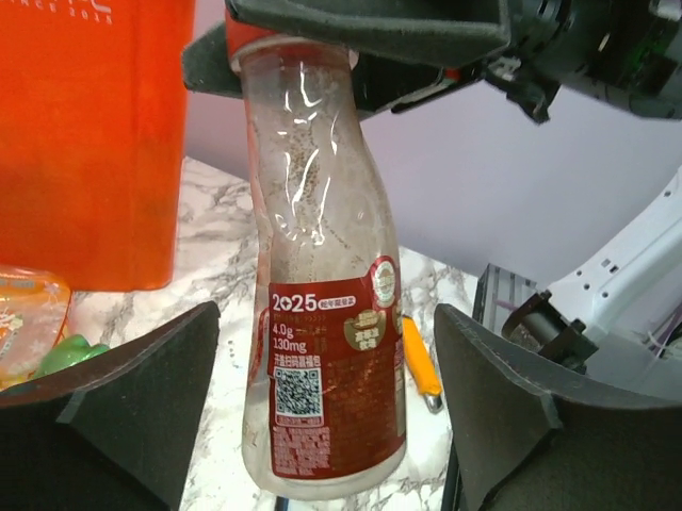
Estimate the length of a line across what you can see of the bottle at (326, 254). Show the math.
Real size: about 4.1 cm
Endpoints: (259, 257), (398, 252)
Size in the image = sqrt((398 - 259)^2 + (257 - 252)^2) = 139 px
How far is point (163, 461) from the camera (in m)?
0.104
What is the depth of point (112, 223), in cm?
44.5
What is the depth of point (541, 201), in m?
0.698
